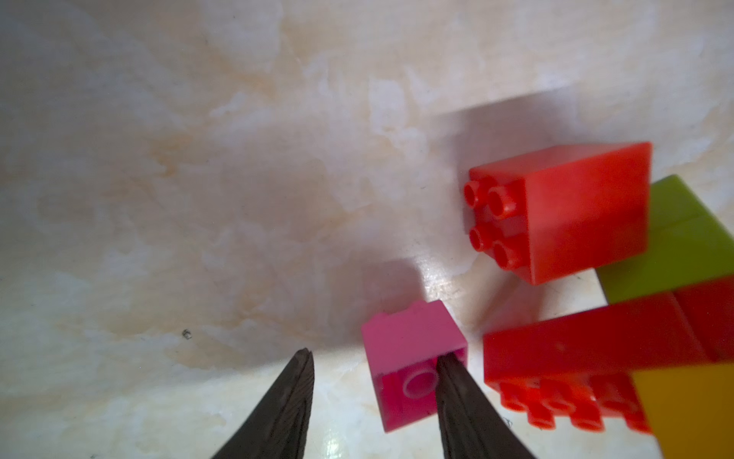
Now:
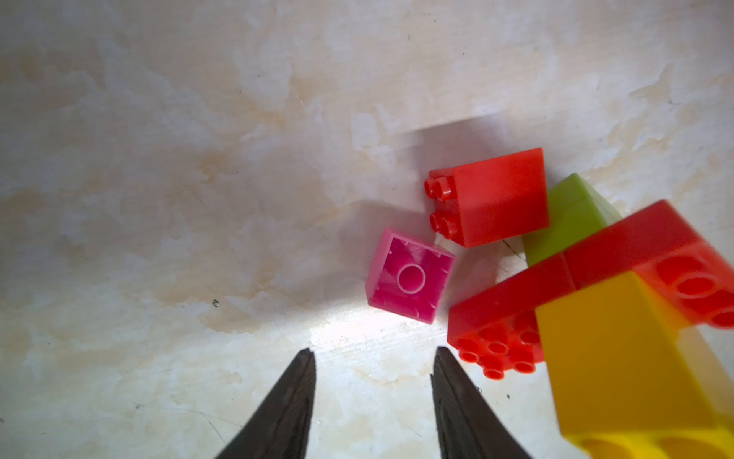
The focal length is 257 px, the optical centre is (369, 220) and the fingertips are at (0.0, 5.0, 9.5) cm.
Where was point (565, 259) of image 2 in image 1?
[678, 304]
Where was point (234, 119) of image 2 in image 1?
[199, 84]
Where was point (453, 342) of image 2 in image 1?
[493, 385]
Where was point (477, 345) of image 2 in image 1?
[527, 394]
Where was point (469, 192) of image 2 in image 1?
[543, 210]
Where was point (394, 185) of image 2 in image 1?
[424, 183]
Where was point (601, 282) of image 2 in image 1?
out of view
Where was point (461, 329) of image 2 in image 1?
[505, 370]
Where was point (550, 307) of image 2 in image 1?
[660, 375]
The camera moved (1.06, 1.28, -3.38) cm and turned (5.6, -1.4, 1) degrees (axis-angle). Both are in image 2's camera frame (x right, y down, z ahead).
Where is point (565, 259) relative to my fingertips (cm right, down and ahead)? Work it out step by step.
Same point in image 1: (678, 304)
Lens distortion: small
With the camera's turn undone = (678, 304) rotated by (-5.6, 1.4, -1) degrees = (708, 330)
Shift in x = 708 - 565 = 143 px
Pixels from centre = 708 - 369 = 339 px
Depth = (focal length · move right - pixels from centre · move ahead) / shift = (257 · 1.06 - 339 · (-3.38)) / 143 = (272.42 - (-1145.82)) / 143 = 1418.24 / 143 = 9.9 cm
Right of the camera = (x - centre x) · depth / focal length = (565 - 369) · 9.9 / 257 = 7.6 cm
Down from the camera = (y - centre y) · depth / focal length = (259 - 220) · 9.9 / 257 = 1.5 cm
Offset = (right, down, depth) - fingertips = (7.6, 1.5, 9.9) - (0.0, 5.0, 9.5) = (7.6, -3.5, 0.4) cm
Between the fingers? no
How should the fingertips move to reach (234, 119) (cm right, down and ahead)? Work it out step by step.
Same point in image 1: (199, 84)
Lens distortion: small
With the camera's turn undone = (199, 84) rotated by (-5.6, 1.4, -1) degrees = (213, 119)
Shift in x = 213 - 234 = -21 px
Pixels from centre = 213 - 369 = -156 px
Depth = (focal length · move right - pixels from centre · move ahead) / shift = (257 · 1.06 - (-156) · (-3.38)) / (-21) = (272.42 - 527.28) / (-21) = -254.86 / (-21) = 12.1 cm
Right of the camera ≈ -6.4 cm
Down from the camera ≈ -4.4 cm
Offset = (right, down, depth) - fingertips = (-6.4, -4.4, 12.1) - (0.0, 5.0, 9.5) = (-6.4, -9.4, 2.6) cm
Between the fingers? no
